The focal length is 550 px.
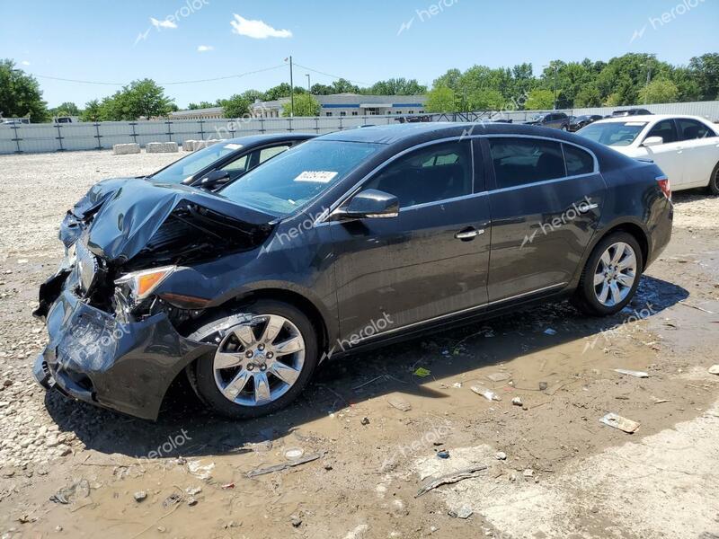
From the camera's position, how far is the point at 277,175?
422cm

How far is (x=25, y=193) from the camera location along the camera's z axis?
1459cm

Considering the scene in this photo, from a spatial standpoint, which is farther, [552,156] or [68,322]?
[552,156]

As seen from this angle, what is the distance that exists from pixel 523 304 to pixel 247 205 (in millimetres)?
2345

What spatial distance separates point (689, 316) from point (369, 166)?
3571 millimetres

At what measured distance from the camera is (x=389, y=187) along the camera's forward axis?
3.80 m

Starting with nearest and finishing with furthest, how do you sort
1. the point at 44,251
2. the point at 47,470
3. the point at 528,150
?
the point at 47,470 → the point at 528,150 → the point at 44,251

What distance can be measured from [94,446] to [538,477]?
253cm

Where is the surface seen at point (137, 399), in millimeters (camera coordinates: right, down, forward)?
(-1235, 724, 3047)

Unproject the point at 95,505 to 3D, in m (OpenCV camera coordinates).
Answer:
(-1.33, 1.19, 2.76)

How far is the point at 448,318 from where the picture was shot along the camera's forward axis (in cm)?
407

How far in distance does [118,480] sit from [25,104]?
230ft

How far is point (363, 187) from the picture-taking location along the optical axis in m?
3.68

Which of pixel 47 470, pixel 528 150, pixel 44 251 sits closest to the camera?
pixel 47 470

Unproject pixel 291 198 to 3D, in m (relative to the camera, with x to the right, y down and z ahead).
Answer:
(-0.47, -0.49, 3.78)

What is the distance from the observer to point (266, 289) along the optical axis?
3344 mm

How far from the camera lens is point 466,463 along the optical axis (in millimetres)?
3016

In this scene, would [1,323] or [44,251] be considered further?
[44,251]

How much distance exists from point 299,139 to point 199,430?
15.5 ft

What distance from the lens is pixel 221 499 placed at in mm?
2775

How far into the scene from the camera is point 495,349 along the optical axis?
4547mm

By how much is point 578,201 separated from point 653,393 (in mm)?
1642
